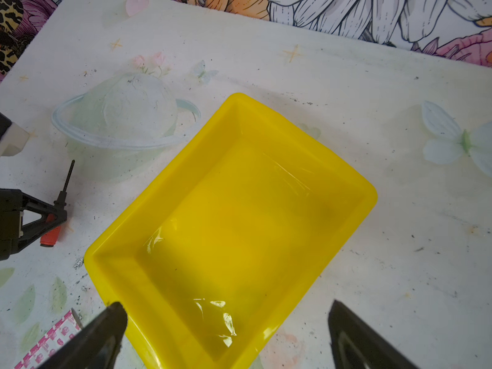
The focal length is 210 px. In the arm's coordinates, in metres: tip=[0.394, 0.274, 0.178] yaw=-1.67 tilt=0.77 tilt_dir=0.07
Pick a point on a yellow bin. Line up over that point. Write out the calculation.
Yellow bin: at (210, 259)
Spot straight below the gripper: (247, 278)
Offset right in the image ≈ -0.045 m
Offset up in the image ≈ 0.022 m
Image right, in the arm's axes = (cos(yaw), sin(yaw)) = (cos(-1.67), sin(-1.67)) = (-0.099, -0.995)
Image up, in the arm's axes = (-sin(yaw), cos(yaw)) = (0.995, -0.099)
Move = offset right * image right + offset up * image up = -0.045 * (-0.099, -0.995) + 0.022 * (0.995, -0.099) = (0.026, 0.043) m
Target = tip + move = (0.394, 0.274) + (0.026, 0.043) = (0.420, 0.317) m
Distance to move = sqrt(0.026^2 + 0.043^2) = 0.050 m
Already lined up (within 0.02 m)? 0.050 >= 0.02, so no
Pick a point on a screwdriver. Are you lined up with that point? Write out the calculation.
Screwdriver: at (50, 237)
Spot straight below the gripper: (247, 278)
Offset right in the image ≈ -0.273 m
Offset up in the image ≈ 0.050 m
Image right, in the arm's axes = (cos(yaw), sin(yaw)) = (cos(-1.67), sin(-1.67)) = (-0.099, -0.995)
Image up, in the arm's axes = (-sin(yaw), cos(yaw)) = (0.995, -0.099)
Move = offset right * image right + offset up * image up = -0.273 * (-0.099, -0.995) + 0.050 * (0.995, -0.099) = (0.077, 0.267) m
Target = tip + move = (0.394, 0.274) + (0.077, 0.267) = (0.471, 0.541) m
Distance to move = sqrt(0.077^2 + 0.267^2) = 0.278 m
Lined up (within 0.02 m)? 0.278 >= 0.02, so no
